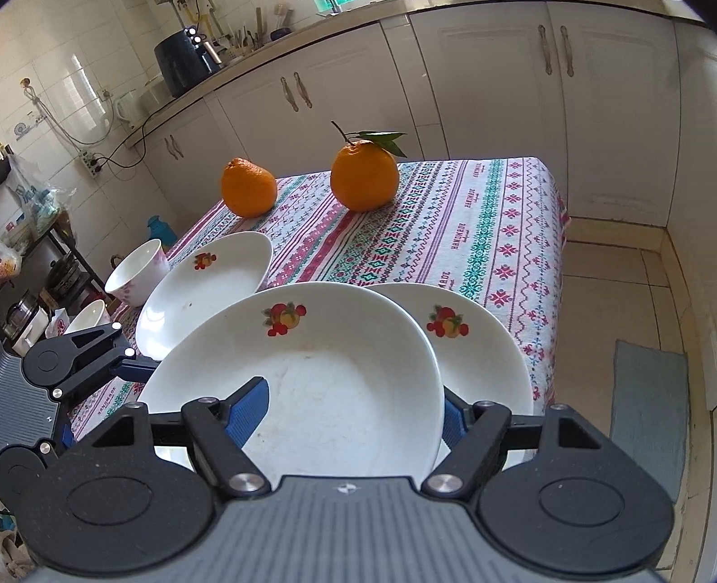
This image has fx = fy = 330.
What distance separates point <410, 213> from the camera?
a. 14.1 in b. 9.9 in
a
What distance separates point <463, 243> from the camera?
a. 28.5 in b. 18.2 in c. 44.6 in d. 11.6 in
d
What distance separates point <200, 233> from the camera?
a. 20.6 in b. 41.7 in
a
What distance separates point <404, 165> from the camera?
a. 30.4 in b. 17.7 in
b
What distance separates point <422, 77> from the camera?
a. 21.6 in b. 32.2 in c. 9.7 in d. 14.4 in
b
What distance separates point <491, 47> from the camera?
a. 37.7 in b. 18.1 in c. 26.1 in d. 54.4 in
c
